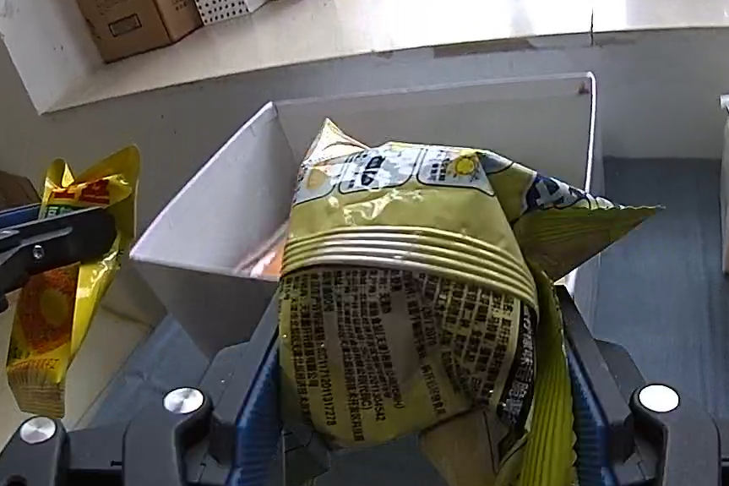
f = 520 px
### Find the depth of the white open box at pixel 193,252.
368 mm

